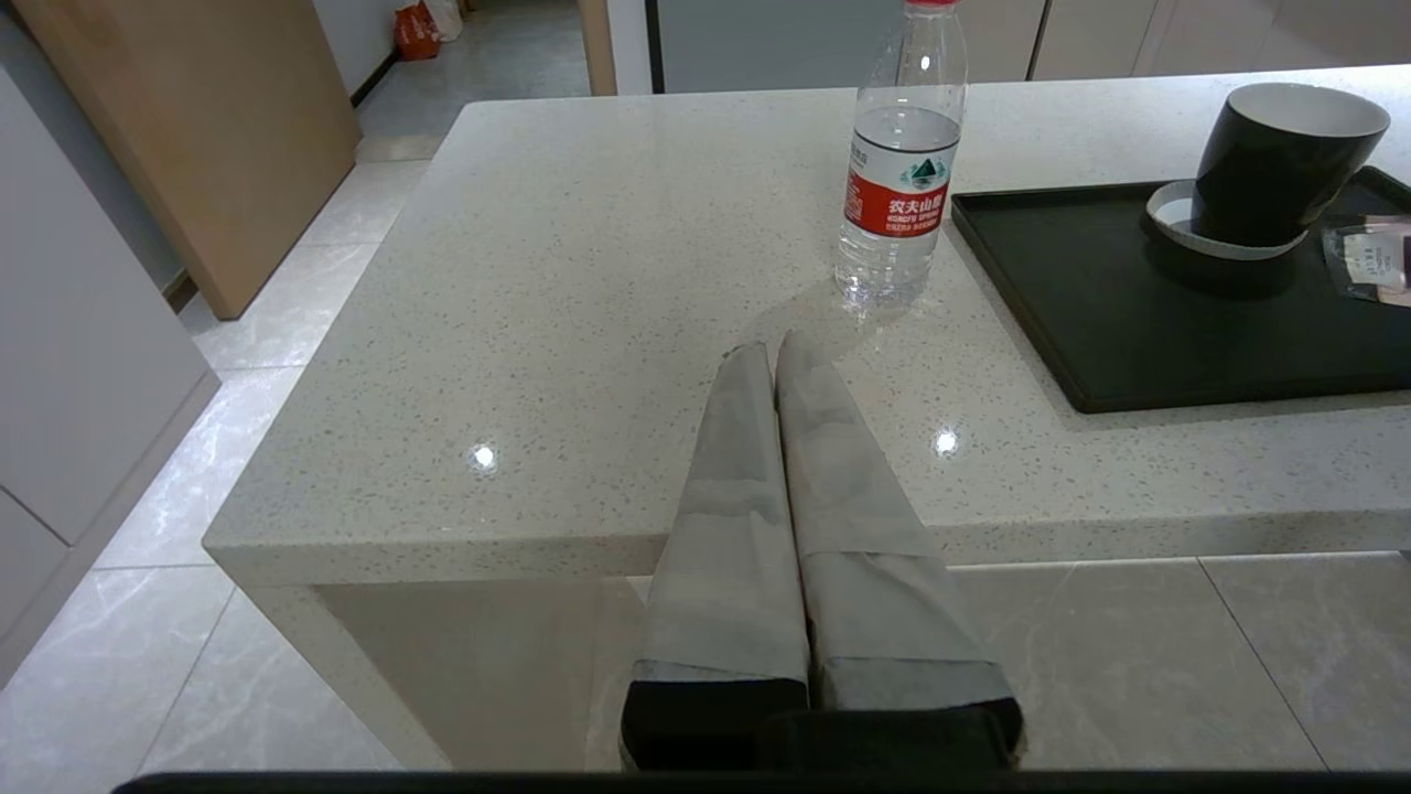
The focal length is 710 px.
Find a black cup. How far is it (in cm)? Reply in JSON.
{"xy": [1279, 154], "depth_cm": 44.4}
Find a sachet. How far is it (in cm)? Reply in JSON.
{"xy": [1378, 256], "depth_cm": 48.6}
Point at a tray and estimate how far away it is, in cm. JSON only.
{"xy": [1102, 330], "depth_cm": 45.5}
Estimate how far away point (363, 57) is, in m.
3.556
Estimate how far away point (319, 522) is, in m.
0.381
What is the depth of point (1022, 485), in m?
0.373
